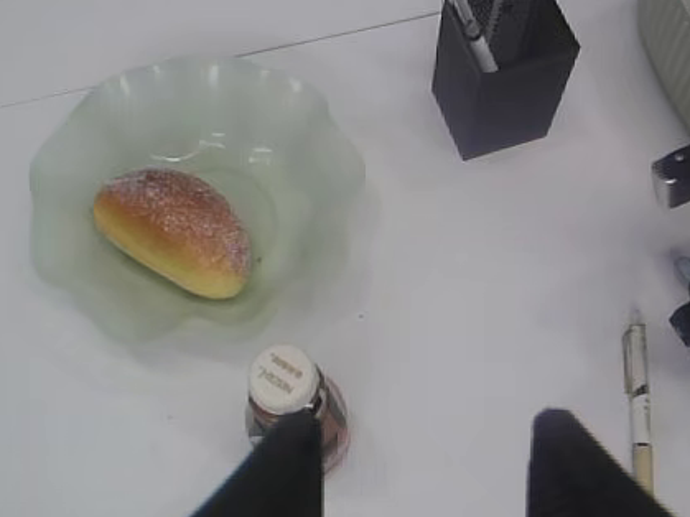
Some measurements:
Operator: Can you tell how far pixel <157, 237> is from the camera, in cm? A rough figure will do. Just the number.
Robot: 53
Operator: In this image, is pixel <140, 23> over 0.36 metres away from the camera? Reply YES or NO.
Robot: YES
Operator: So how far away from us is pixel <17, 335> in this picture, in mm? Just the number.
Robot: 569
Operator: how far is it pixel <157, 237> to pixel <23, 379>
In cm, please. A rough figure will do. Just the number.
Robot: 13
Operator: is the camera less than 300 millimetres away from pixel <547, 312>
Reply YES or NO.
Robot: NO
